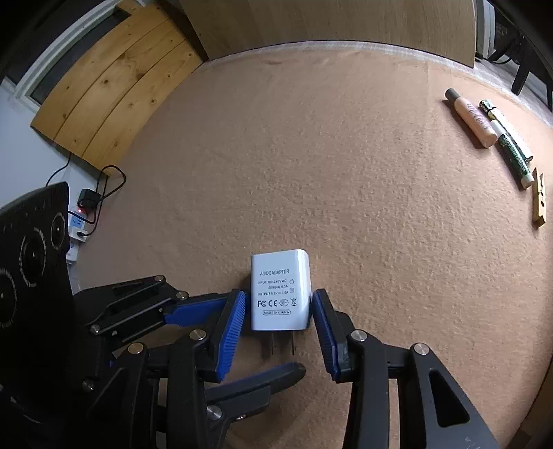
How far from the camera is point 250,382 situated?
7.3 cm

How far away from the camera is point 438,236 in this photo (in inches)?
4.31

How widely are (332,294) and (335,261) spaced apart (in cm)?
2.1

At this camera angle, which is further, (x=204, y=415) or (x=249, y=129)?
(x=249, y=129)

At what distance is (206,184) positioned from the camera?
0.197 meters

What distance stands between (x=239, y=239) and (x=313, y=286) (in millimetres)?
68

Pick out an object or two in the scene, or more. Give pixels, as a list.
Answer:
- green-labelled tube (511, 152)
- pink tube (471, 121)
- battery (488, 107)
- wooden clothespin (538, 200)

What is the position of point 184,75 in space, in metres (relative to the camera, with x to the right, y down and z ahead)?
(-0.225, -0.394, 0.362)

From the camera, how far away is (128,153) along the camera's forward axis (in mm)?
328

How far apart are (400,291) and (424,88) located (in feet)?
0.693

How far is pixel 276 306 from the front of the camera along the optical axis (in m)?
0.111

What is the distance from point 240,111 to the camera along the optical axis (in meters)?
0.219

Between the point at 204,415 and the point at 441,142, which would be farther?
the point at 441,142

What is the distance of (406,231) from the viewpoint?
0.391 feet

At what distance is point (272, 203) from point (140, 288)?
11.5 cm

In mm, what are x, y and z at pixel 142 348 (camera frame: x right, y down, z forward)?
(-53, 43, 63)

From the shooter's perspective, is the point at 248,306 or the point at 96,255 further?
the point at 96,255

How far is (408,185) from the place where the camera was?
12.7 centimetres
